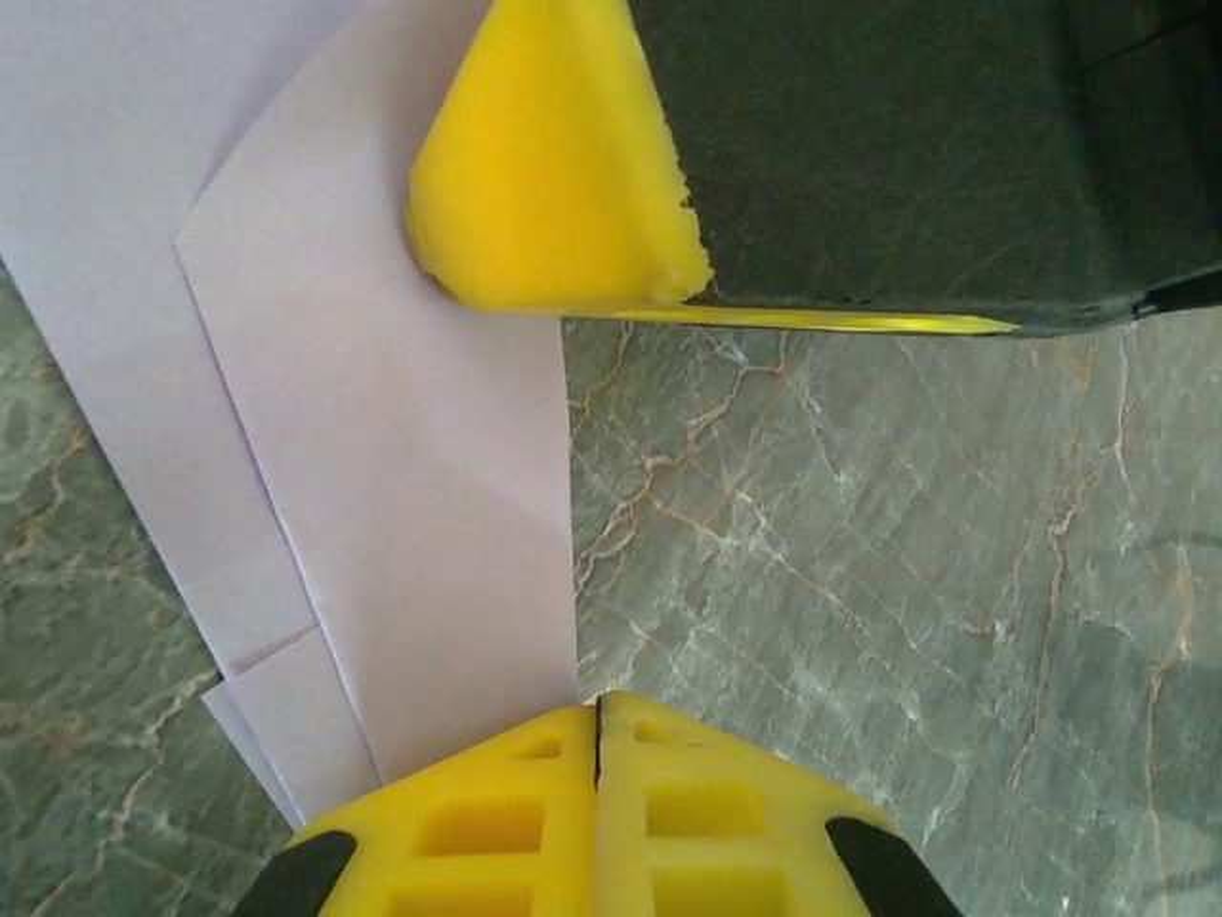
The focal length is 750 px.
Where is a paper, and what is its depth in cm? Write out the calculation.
Pixel: (405, 415)
Opposite edges: (242, 421), (559, 351)
Size in the image = sqrt((559 - 242)^2 + (421 - 351)^2) = 325 px
Real size: about 4.0 cm
Depth = focal length * real size / size in the image = 750 * 4.0 / 325 = 9.2 cm
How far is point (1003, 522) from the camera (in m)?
0.164
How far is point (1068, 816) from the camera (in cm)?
16.9
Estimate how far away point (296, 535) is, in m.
0.079
